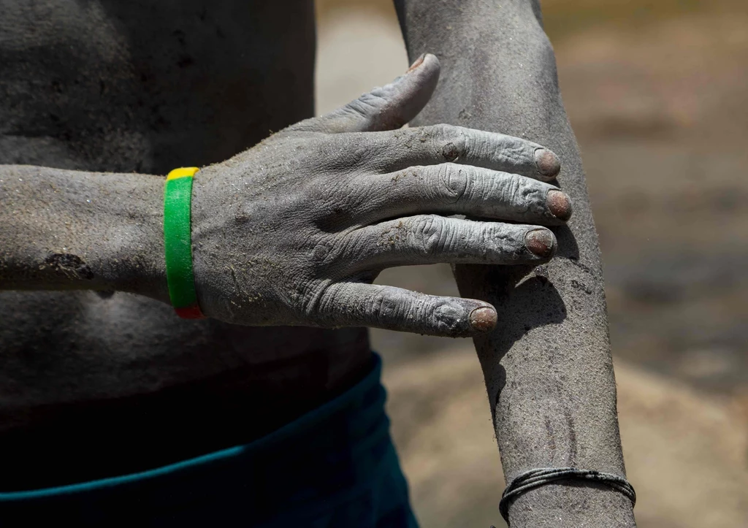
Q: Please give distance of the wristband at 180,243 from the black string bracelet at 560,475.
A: 0.21 metres
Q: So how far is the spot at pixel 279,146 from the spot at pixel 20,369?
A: 0.20 metres
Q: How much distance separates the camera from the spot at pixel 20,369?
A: 0.77 metres
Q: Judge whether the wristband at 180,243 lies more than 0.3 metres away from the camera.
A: yes
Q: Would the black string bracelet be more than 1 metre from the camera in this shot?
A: no
